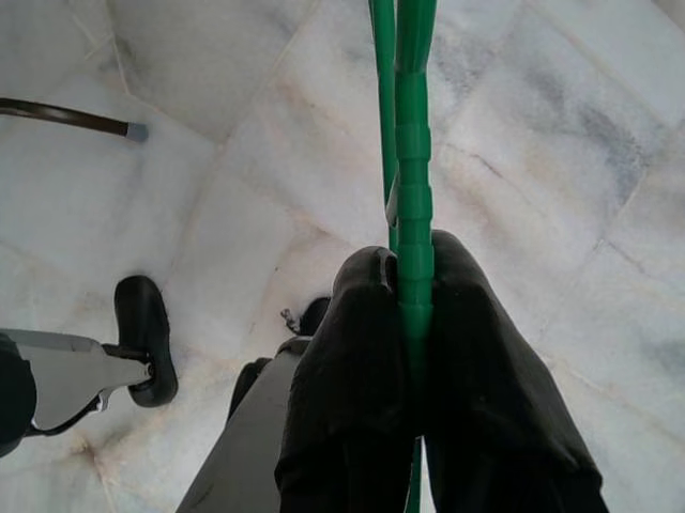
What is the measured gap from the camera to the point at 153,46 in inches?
25.24

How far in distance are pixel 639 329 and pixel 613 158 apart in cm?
26.1

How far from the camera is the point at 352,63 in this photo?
63.8cm

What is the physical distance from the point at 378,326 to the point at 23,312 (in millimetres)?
780

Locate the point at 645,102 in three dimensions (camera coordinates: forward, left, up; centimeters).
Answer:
(64.0, -44.9, 22.1)

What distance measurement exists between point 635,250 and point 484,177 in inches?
9.95

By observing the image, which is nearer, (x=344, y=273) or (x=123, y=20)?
(x=344, y=273)

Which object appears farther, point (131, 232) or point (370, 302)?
point (131, 232)

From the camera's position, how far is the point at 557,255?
0.648m

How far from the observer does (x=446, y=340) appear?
62 mm

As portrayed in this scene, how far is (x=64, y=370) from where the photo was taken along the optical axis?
0.402 metres

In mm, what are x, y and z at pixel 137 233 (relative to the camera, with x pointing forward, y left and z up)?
(650, 308, 26)

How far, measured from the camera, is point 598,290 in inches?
25.56

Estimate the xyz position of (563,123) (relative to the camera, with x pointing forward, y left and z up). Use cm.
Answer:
(64.1, -32.8, 18.9)

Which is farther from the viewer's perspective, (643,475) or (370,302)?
(643,475)

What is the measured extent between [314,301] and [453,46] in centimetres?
43.0

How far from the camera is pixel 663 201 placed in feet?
2.115

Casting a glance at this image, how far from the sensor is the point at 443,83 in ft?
2.099

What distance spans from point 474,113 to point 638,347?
0.431m

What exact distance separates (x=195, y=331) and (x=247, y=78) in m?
0.386

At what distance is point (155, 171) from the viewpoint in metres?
0.646
